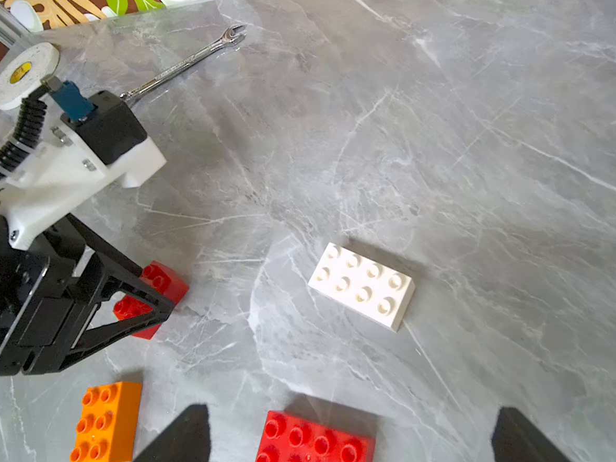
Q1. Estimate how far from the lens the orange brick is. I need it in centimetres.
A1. Approx. 24.2 centimetres

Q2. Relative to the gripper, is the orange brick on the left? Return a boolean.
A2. True

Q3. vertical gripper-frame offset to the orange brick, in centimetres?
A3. 13.5 centimetres down

